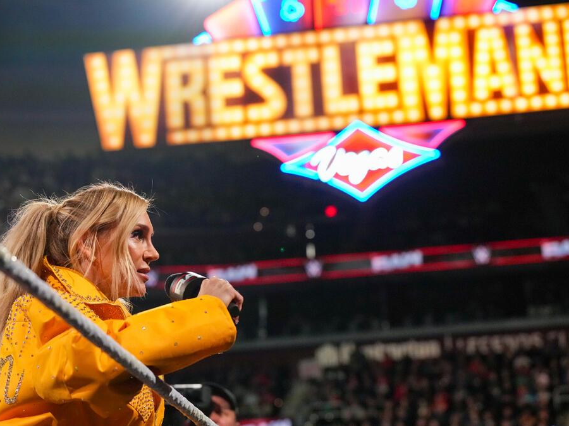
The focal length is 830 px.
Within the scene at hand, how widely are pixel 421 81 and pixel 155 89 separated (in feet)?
12.0

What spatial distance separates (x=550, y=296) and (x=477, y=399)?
16.1ft

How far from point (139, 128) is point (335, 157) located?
9.22ft

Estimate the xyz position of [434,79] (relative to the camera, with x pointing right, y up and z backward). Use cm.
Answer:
(198, 177, -1100)

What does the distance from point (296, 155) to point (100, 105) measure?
2866 millimetres

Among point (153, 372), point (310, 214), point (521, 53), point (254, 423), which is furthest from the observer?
point (310, 214)

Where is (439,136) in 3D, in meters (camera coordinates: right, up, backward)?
(2.05, 1.02, -11.03)

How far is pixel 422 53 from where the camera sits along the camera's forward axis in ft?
36.1

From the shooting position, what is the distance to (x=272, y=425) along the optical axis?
1445 centimetres

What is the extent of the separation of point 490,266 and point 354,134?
7.95 metres

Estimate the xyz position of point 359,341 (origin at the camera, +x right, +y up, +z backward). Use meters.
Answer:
(1.67, -2.86, -18.50)

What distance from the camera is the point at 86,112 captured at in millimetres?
21697

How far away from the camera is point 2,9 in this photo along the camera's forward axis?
16345mm

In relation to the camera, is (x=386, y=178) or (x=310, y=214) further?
(x=310, y=214)

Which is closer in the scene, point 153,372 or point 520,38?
point 153,372

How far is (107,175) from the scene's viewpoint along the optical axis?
1918cm

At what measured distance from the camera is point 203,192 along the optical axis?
65.5ft

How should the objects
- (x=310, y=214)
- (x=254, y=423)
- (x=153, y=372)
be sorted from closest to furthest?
1. (x=153, y=372)
2. (x=254, y=423)
3. (x=310, y=214)

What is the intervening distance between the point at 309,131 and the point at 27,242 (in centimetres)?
935

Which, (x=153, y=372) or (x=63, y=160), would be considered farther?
(x=63, y=160)

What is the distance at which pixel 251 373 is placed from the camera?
60.4 ft

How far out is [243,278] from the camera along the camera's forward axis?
17675mm

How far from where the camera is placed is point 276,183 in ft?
66.9
